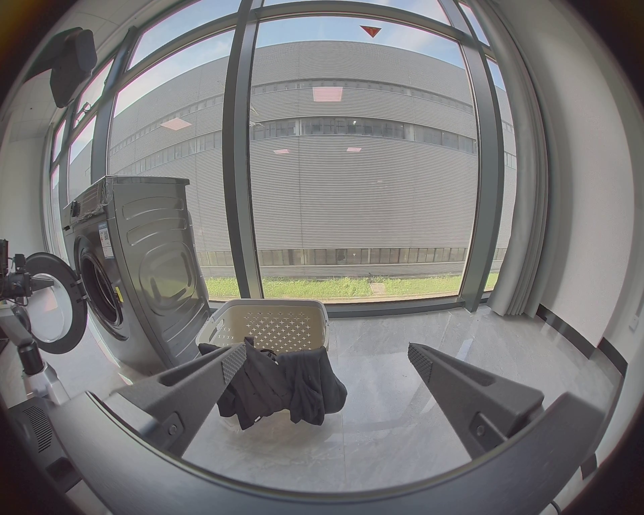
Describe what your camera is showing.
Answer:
Your gripper's two dark jaws are in front of a light-coloured basket with dark fabric hanging over its edge, near a dark front-loading machine with its round door open and tall windows facing a large grey building.
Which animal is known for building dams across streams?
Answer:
Beavers are known for building dams across streams.
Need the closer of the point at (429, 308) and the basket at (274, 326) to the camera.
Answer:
The basket at (274, 326), I think.
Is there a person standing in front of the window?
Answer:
No, nobody is there.
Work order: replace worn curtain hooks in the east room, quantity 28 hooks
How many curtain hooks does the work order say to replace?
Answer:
28 hooks
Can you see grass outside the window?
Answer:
Yes, a strip of green grass runs along the ground outside.
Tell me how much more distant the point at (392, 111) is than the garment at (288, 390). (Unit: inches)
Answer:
Just about 14.3 inches.
